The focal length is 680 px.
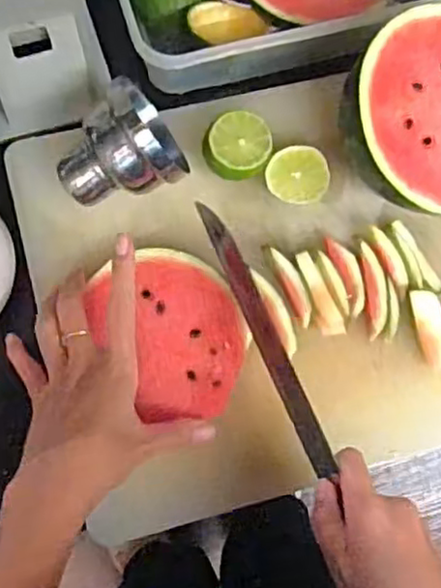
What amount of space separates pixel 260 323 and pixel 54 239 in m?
0.171

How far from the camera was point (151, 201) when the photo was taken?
20.16 inches

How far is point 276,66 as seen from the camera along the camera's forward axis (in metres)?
0.525

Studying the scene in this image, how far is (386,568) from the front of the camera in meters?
0.388

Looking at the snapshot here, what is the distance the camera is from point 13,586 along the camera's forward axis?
34.9cm

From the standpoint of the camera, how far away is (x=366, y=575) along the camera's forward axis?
39.2cm

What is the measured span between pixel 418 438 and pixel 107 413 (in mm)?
240

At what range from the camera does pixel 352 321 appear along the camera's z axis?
50.0 centimetres

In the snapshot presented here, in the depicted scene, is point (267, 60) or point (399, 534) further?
point (267, 60)

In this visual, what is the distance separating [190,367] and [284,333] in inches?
3.11

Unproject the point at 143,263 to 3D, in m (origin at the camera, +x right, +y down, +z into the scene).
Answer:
(-0.054, -0.022, 0.480)

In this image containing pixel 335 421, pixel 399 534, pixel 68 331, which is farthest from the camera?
pixel 335 421

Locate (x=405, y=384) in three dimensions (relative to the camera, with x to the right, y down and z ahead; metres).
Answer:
(0.137, 0.067, 0.508)

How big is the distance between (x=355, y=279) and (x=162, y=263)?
0.143 metres

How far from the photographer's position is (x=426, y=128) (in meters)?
0.455

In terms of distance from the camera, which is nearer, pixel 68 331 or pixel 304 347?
pixel 68 331

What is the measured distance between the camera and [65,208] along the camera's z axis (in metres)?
0.508

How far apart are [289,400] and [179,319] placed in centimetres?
9.6

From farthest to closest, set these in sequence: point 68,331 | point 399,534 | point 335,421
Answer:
1. point 335,421
2. point 68,331
3. point 399,534

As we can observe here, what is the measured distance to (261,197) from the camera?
518 mm

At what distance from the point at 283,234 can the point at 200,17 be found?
7.35 inches

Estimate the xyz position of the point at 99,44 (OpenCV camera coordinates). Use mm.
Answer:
(-97, -200, 539)
